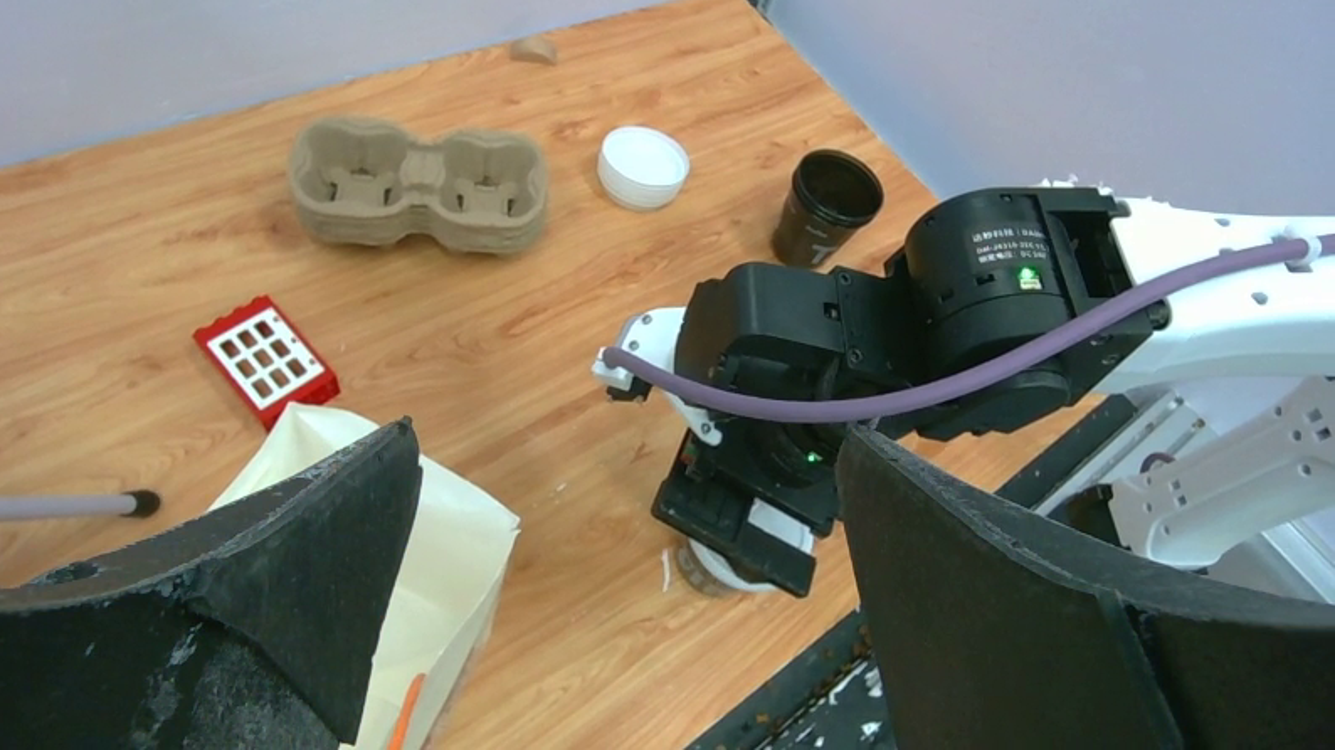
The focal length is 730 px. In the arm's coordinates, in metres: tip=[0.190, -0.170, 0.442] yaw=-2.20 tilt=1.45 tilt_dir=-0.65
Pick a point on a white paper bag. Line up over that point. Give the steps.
White paper bag: pixel (466, 523)
Where the gripper would land: (509, 698)
Error right in the picture ≈ -0.036 m
Error up in the picture ≈ 0.033 m
Picture right, in the arm's axes = (cos(yaw), sin(yaw)) = (cos(-2.20), sin(-2.20)) = (-0.589, -0.808)
Picture up, in the arm's axes = (-sin(yaw), cos(yaw)) = (0.808, -0.589)
Move = error right * picture right + error up * picture up = -0.036 * (-0.589, -0.808) + 0.033 * (0.808, -0.589) = (0.048, 0.010) m
New position = tip + move = (0.190, -0.170) + (0.048, 0.010) = (0.238, -0.160) m
Length of the move = sqrt(0.048^2 + 0.010^2) = 0.049 m
Lined up before the move (within 0.02 m)? 0.049 >= 0.02, so no
